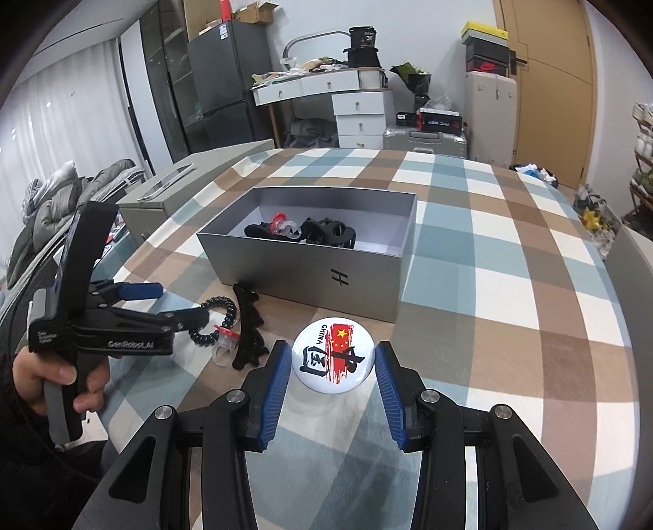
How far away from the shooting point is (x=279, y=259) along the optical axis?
0.610 feet

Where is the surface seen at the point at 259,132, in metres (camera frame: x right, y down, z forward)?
(-0.600, -1.208, 1.695)

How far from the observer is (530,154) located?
134.3cm

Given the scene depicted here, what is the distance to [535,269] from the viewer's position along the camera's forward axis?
0.21 m

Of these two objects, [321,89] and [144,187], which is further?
[321,89]

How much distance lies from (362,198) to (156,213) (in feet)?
1.44

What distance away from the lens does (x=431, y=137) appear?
3.600 feet

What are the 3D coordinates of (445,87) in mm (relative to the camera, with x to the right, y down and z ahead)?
(822, -1459, 1312)

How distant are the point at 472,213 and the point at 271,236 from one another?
259 millimetres

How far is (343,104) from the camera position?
1.32 meters

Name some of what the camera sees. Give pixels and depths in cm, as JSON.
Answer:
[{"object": "round white badge", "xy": [333, 356], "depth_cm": 11.9}, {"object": "checked tablecloth", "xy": [510, 253], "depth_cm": 23.0}]

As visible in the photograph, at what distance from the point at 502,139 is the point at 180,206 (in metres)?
1.61

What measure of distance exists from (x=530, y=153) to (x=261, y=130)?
2.18 metres

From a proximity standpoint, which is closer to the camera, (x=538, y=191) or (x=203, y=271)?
(x=203, y=271)

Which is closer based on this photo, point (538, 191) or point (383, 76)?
point (538, 191)

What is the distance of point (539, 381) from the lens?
0.13m

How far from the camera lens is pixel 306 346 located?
12.4cm

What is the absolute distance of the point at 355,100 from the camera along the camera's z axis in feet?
4.22
